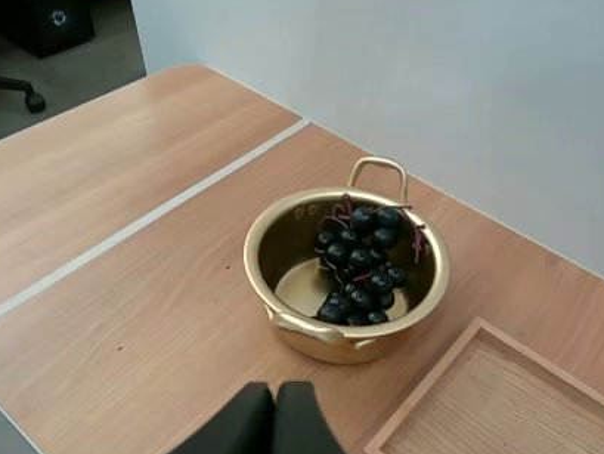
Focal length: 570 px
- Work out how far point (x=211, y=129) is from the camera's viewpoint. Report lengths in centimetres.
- approximately 70.7 cm
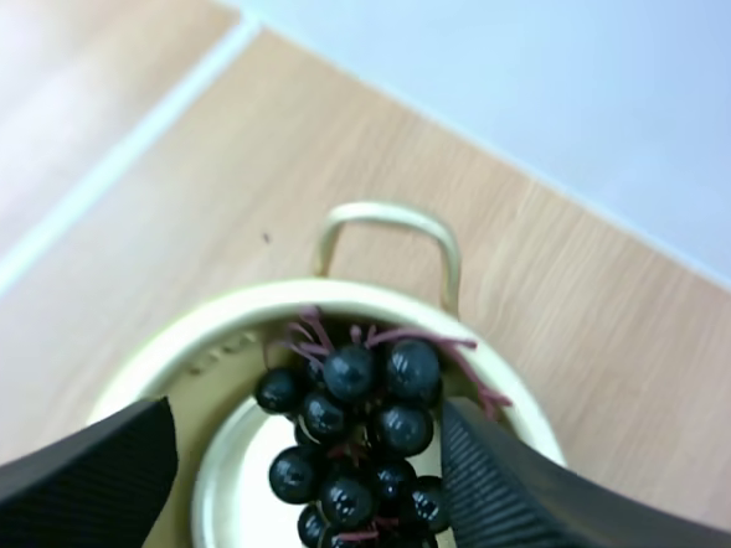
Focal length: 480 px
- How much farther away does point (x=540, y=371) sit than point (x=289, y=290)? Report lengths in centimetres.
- approximately 5.8 cm
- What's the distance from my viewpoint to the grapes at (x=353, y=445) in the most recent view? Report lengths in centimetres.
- approximately 17.8 cm
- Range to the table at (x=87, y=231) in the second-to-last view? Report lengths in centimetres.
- approximately 57.5 cm
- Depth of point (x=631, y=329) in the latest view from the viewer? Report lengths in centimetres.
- approximately 23.8 cm
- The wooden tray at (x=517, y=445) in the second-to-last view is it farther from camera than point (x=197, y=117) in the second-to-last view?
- no
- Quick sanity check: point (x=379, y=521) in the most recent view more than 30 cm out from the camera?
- no
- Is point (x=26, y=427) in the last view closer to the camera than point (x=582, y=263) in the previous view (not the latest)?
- yes
